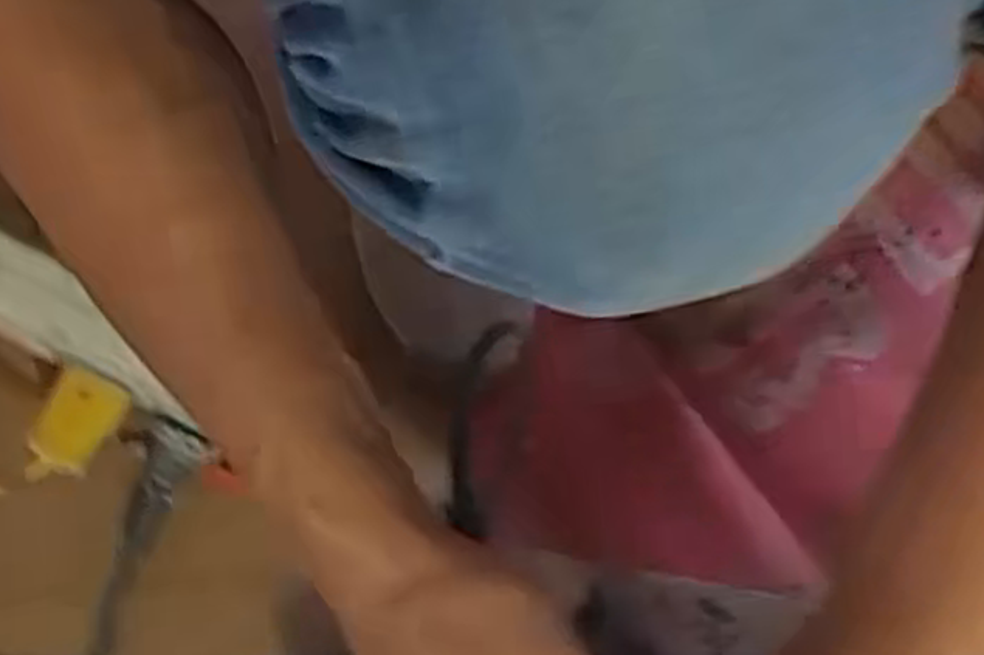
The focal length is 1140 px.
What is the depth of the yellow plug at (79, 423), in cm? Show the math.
Opposite edges: (94, 373), (37, 479)
Actual span ≈ 5.3 cm
Span in the image = √((94 − 37)² + (479 − 373)²) = 120 px
Distance = focal length × actual span ÷ span in the image = 1140 × 5.3 ÷ 120 = 50.4 cm
